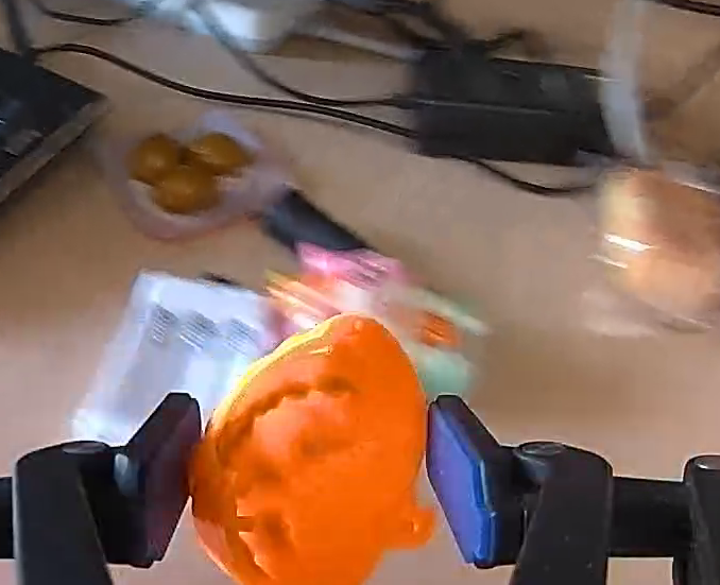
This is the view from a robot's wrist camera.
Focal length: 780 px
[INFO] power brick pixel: <511, 102>
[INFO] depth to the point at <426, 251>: 33.0 cm
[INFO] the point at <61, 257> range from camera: 30.1 cm
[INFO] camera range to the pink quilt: no pink quilt in this image
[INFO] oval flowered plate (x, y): no oval flowered plate in this image
